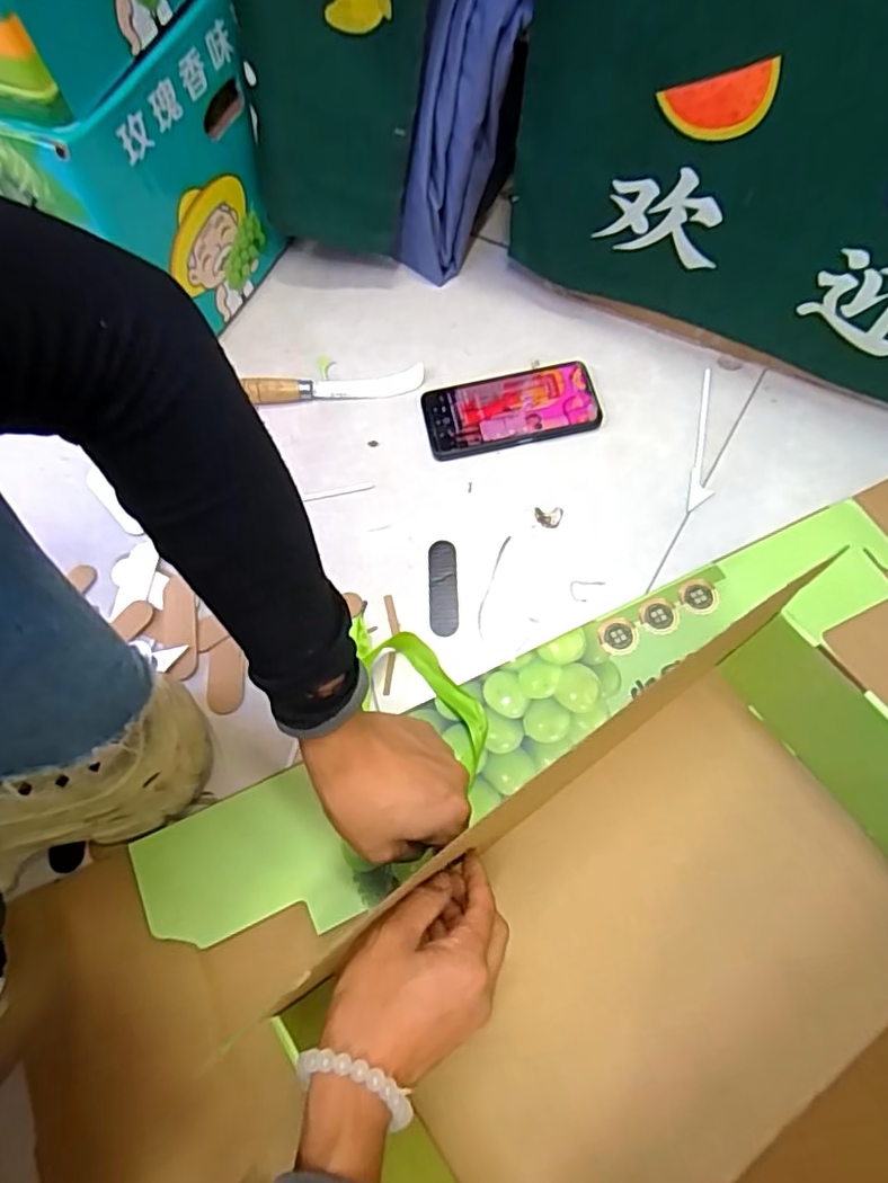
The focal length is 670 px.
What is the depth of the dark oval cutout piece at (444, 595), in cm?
58.4
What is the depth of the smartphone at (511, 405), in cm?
64.4
